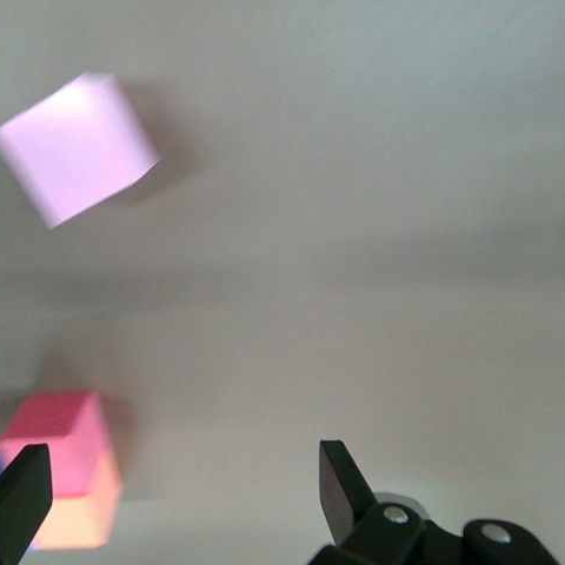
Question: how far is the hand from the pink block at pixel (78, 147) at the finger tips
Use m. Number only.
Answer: 0.18

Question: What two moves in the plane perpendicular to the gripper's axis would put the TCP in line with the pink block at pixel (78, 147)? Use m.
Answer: 0.07 left, 0.13 up

